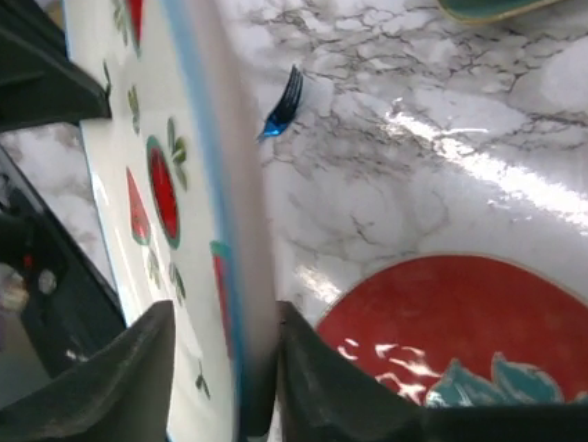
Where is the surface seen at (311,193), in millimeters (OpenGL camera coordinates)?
(13, 21, -414)

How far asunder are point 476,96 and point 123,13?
23.6cm

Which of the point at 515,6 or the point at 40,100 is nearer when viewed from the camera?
the point at 40,100

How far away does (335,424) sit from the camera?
0.07 meters

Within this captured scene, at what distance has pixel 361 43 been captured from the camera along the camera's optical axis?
0.41m

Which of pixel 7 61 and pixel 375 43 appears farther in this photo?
pixel 375 43

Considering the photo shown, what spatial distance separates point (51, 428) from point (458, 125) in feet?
1.08

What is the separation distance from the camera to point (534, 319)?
0.29 metres

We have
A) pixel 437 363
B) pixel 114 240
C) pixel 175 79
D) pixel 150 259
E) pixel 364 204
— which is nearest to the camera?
pixel 175 79

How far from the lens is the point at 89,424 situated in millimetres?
67

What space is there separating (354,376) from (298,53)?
39.1 cm

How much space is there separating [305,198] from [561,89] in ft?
0.59

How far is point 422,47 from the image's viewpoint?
0.38 m

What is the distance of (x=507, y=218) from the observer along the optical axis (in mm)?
326

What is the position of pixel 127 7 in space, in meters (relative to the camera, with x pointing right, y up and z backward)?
(-0.057, 0.073, -0.183)

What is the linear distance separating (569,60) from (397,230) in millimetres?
137

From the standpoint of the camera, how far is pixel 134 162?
0.23 meters

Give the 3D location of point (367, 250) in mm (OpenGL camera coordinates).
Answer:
(49, -20, -376)

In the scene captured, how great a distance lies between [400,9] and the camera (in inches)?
15.63

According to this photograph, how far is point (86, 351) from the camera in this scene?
546 mm

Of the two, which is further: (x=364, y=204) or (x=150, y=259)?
(x=364, y=204)

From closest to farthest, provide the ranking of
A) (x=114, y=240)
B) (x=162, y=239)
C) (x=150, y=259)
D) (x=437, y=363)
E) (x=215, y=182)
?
(x=215, y=182), (x=162, y=239), (x=150, y=259), (x=114, y=240), (x=437, y=363)

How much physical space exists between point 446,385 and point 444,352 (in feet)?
0.06
